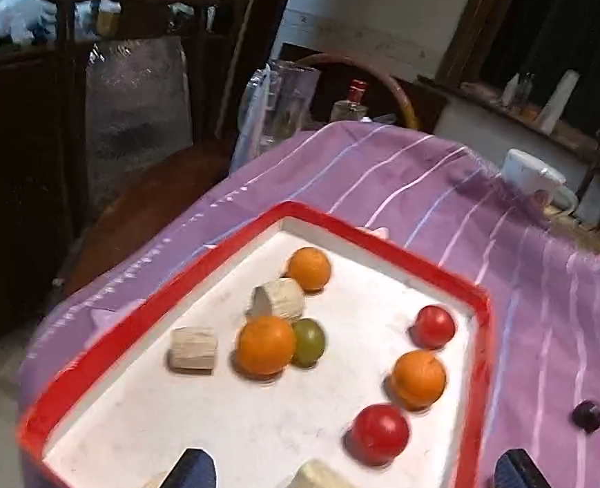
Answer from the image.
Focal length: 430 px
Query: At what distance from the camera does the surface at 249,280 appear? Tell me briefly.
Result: In this image, the depth of the surface at 249,280 is roughly 325 mm.
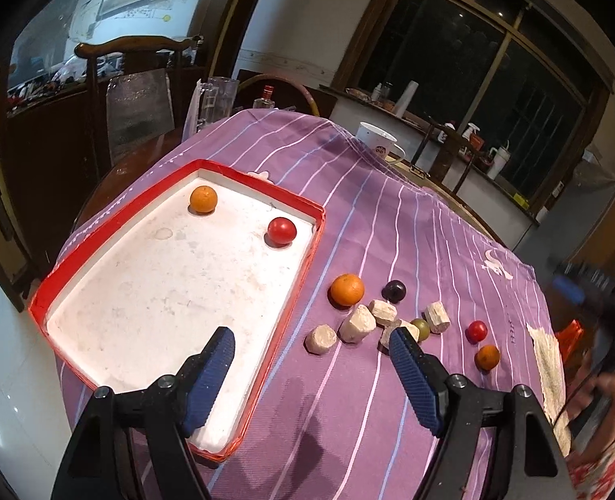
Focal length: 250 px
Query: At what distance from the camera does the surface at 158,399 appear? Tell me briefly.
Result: In this image, the depth of the surface at 158,399 is roughly 58 mm.
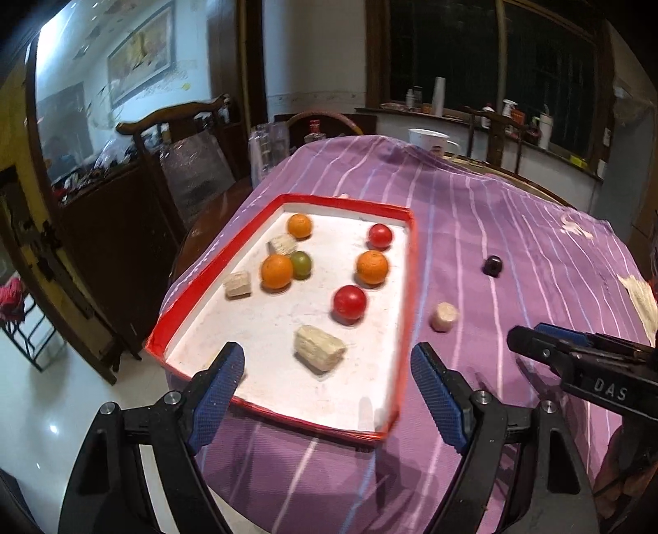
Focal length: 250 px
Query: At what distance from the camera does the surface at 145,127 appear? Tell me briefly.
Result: In this image, the depth of the surface at 145,127 is roughly 442 mm.
